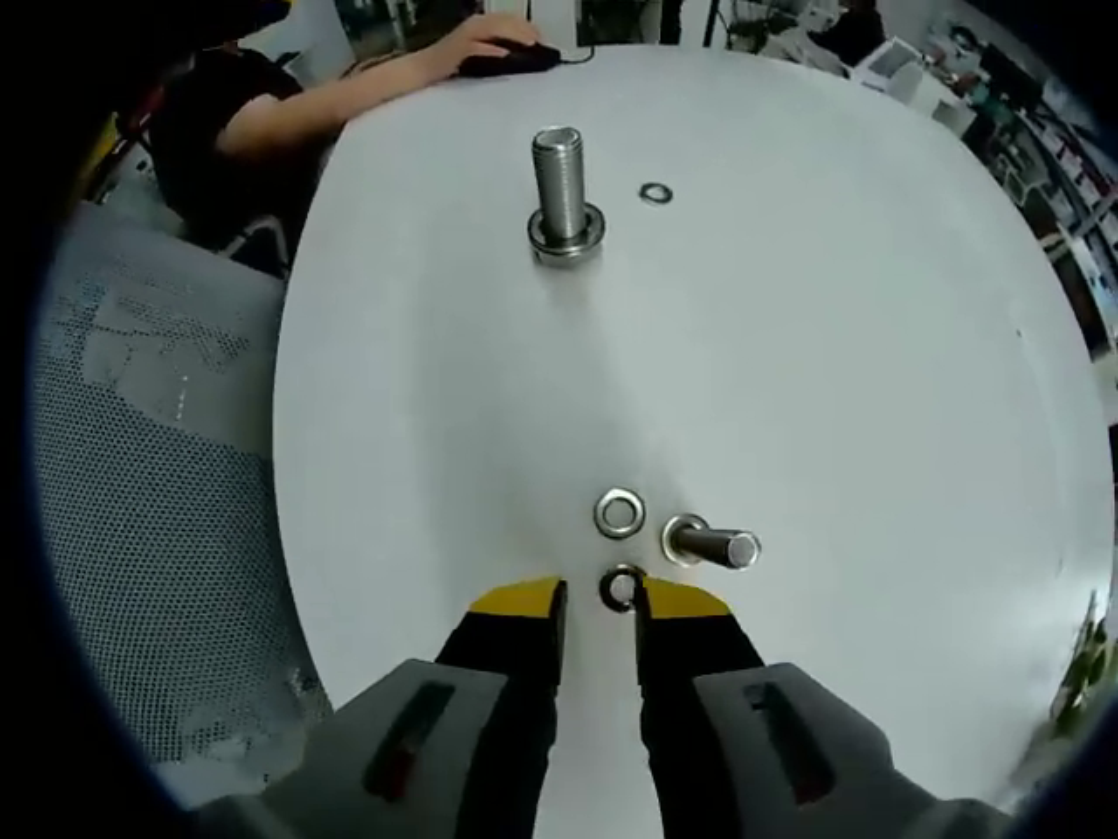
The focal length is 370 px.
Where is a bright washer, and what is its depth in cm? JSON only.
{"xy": [617, 513], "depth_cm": 13.7}
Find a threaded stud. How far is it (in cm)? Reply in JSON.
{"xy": [559, 175], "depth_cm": 11.9}
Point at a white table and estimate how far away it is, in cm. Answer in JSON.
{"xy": [839, 350], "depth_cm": 15.3}
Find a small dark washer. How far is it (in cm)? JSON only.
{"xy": [619, 589], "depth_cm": 12.9}
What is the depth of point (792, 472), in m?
0.138
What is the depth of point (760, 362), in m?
0.152
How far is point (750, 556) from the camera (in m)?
0.075
